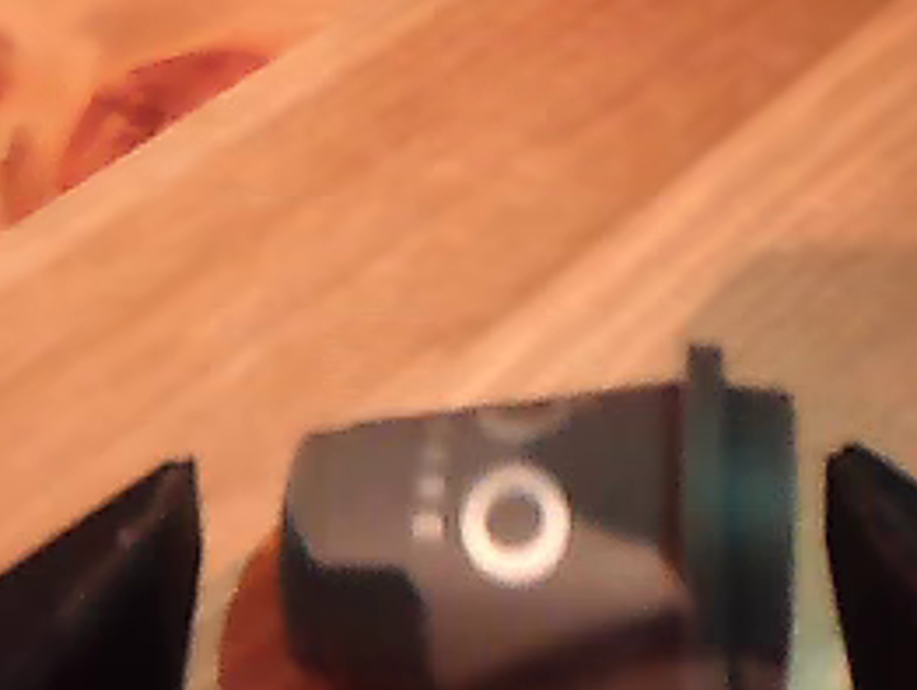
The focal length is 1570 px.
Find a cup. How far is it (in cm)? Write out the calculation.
Position in the image: (579, 558)
Edges: (285, 527), (792, 546)
Span in the image = sqrt((792 - 285)**2 + (546 - 527)**2) = 507 px
Real span ~ 4.2 cm
Depth = focal length * real span / span in the image = 1570 * 4.2 / 507 = 13.0 cm
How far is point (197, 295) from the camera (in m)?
0.17
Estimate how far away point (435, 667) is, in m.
0.13
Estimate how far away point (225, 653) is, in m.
0.15
